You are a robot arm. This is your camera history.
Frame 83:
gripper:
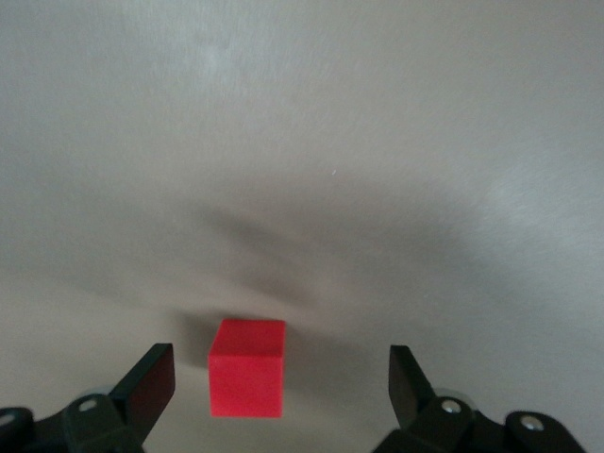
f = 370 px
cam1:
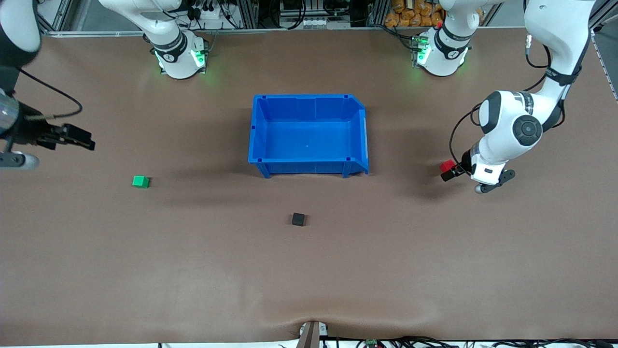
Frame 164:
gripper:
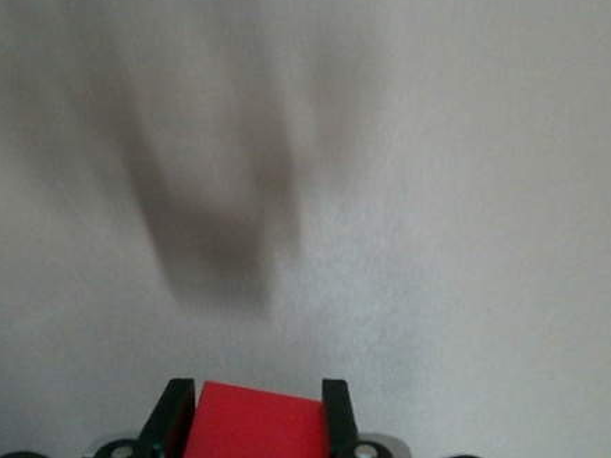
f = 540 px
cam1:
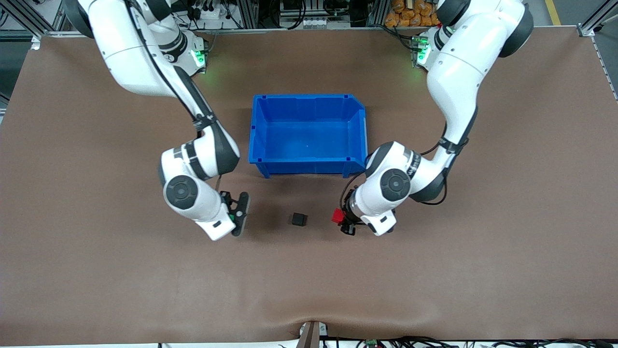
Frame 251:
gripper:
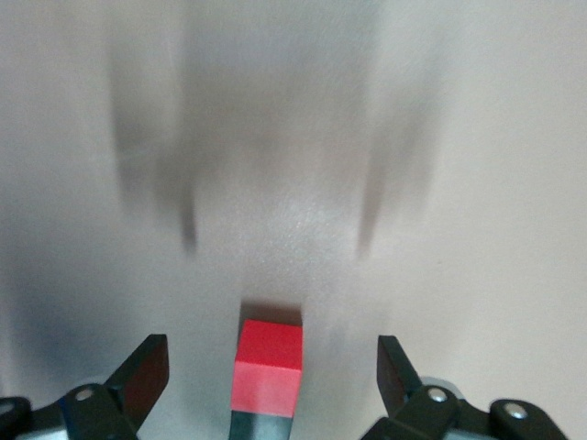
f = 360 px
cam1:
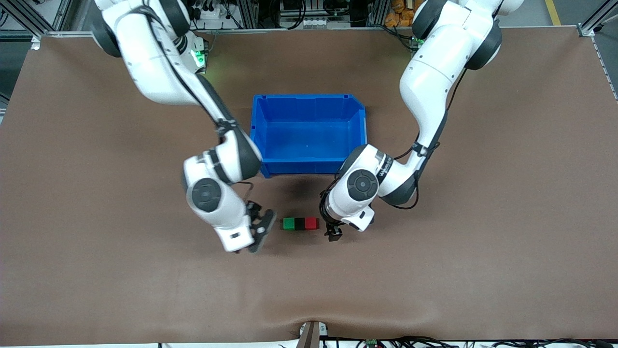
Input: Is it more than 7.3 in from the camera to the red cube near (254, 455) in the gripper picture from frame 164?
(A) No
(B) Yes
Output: A
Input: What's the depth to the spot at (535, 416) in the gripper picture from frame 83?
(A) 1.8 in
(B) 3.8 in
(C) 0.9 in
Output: B
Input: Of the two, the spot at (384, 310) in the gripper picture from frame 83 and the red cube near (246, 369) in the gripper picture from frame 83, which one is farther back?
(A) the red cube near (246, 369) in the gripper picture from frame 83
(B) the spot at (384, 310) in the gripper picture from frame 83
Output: B
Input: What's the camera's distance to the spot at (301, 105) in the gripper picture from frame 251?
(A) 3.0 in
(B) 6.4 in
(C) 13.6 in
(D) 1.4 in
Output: B
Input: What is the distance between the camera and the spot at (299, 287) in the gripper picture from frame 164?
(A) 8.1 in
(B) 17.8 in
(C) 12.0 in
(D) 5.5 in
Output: A
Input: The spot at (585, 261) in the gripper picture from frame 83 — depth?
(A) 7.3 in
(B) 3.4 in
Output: A
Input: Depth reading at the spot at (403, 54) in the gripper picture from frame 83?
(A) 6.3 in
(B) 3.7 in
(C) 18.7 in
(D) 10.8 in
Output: A
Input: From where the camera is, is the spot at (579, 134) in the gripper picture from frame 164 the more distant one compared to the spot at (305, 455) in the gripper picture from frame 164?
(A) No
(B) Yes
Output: B
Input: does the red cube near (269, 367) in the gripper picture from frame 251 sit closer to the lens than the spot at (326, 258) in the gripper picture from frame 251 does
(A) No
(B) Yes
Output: B
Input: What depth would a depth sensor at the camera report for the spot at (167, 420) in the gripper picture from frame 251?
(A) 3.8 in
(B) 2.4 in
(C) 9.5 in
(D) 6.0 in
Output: C
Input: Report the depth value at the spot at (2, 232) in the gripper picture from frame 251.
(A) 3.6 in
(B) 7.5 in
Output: B
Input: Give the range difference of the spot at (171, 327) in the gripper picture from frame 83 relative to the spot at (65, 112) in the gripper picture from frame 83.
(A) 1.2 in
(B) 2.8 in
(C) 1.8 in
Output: A
